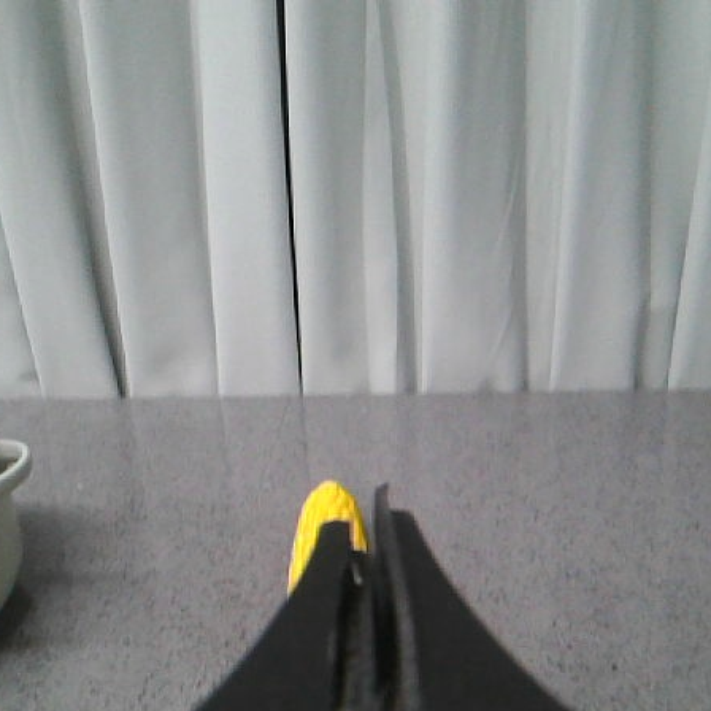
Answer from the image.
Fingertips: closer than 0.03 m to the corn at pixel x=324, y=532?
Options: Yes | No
Yes
